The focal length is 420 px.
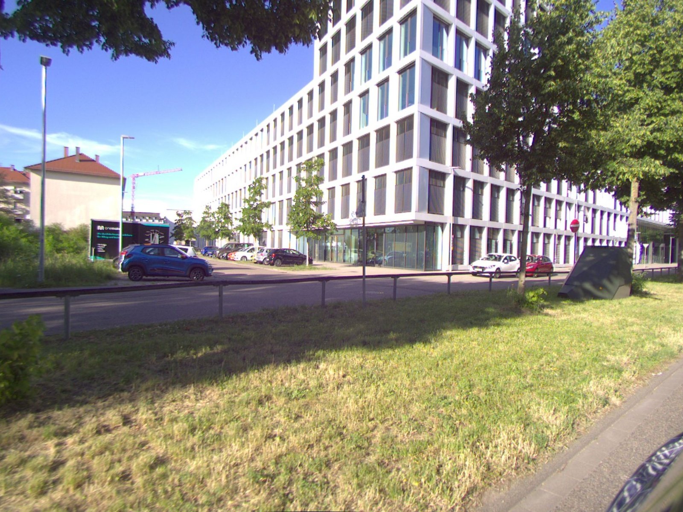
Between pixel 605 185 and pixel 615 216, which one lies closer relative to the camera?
pixel 605 185

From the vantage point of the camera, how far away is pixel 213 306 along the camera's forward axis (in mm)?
9513

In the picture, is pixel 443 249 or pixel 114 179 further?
pixel 114 179

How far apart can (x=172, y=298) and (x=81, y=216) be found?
6577 cm

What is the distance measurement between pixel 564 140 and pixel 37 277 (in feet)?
51.5

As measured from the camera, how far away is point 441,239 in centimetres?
3079

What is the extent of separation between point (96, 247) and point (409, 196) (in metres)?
19.3

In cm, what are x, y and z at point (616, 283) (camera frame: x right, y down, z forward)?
(849, 82, 1371)

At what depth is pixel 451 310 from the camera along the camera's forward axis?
29.7ft

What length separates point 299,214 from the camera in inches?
1117

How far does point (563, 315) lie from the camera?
9153mm

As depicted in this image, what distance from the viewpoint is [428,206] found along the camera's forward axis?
2901 centimetres

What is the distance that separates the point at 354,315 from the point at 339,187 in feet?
97.7

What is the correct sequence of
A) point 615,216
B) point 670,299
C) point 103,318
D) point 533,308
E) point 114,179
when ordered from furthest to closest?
point 114,179
point 615,216
point 670,299
point 533,308
point 103,318

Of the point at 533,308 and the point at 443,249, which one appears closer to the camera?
the point at 533,308

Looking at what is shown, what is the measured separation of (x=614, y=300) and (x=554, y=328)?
6.29 metres

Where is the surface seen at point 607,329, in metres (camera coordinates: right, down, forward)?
(4.67, 1.24, 7.79)

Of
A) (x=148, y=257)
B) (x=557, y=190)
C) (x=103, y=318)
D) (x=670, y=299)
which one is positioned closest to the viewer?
(x=103, y=318)

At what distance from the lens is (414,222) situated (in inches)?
1190

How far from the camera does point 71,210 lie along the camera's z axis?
64298 mm

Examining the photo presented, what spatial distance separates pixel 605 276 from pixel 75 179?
72.5m

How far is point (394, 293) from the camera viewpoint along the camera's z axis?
13212 mm

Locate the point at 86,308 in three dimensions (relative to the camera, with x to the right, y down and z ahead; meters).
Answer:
(-5.70, 1.13, 9.16)
